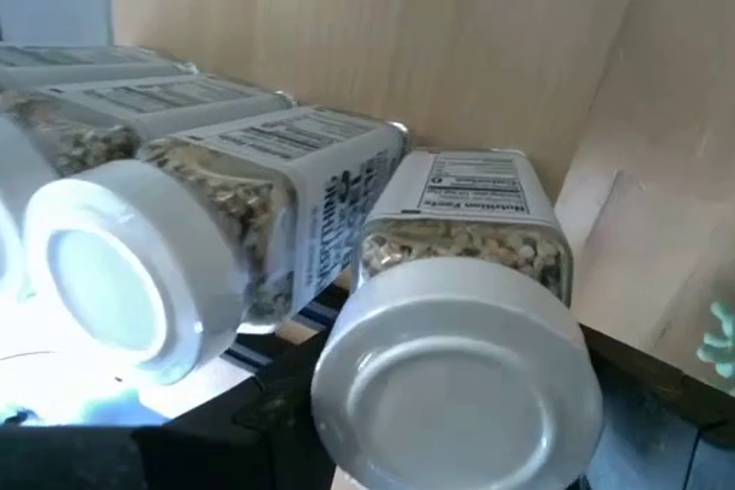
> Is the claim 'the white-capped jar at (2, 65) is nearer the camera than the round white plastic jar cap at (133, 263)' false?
yes
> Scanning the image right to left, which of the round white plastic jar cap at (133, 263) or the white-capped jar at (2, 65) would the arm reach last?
the white-capped jar
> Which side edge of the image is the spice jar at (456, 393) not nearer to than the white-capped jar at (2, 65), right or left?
left
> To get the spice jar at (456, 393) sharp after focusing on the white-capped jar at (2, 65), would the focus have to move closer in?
yes
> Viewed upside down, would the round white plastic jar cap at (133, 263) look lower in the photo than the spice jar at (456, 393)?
yes
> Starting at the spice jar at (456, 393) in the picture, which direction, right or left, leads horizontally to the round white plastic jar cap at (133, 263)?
left
